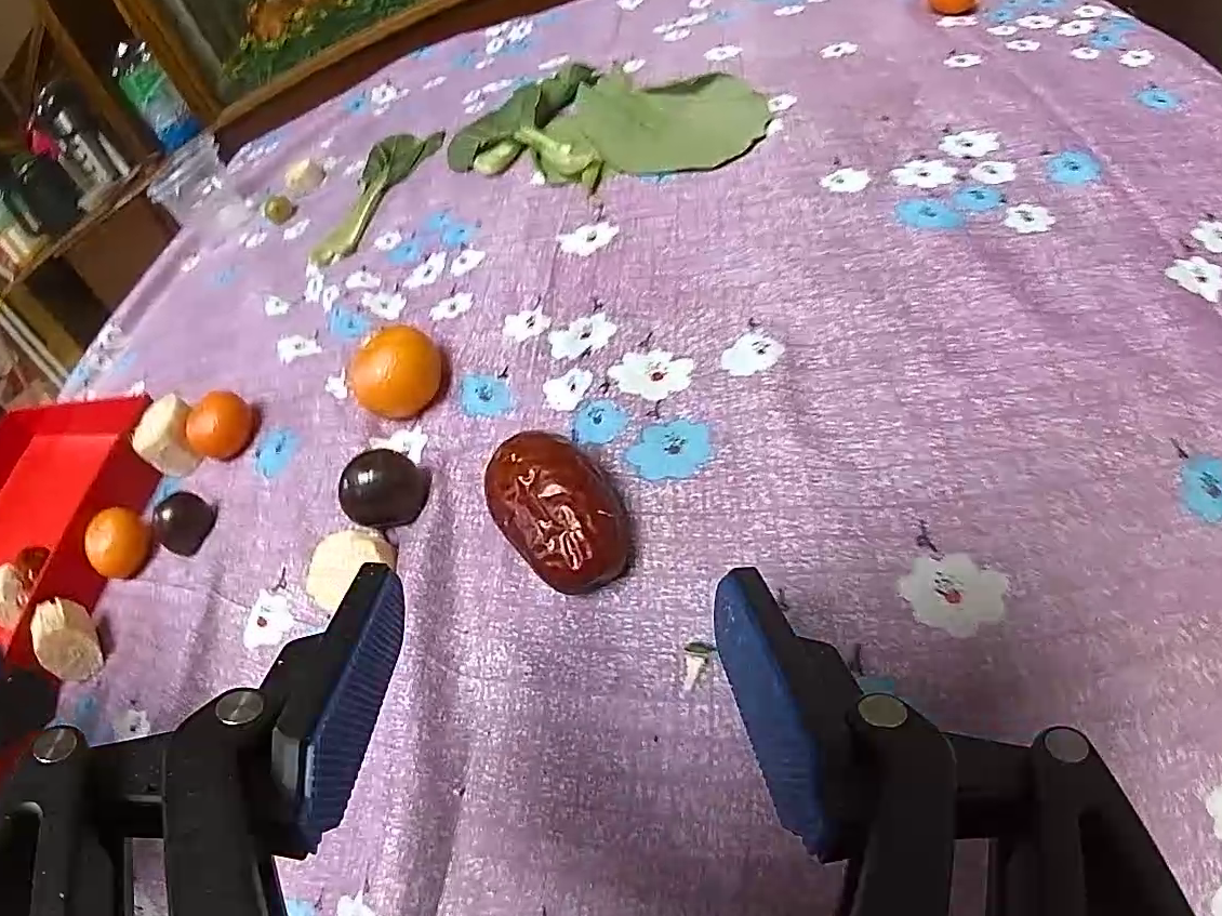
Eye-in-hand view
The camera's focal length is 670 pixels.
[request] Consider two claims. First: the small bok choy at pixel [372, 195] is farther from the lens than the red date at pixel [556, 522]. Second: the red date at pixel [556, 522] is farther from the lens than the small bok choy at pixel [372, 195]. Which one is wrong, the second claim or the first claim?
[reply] The second claim
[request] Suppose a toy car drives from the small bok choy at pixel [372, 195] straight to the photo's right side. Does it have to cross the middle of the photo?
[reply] Yes
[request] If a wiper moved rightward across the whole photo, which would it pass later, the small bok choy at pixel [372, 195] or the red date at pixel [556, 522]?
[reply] The red date
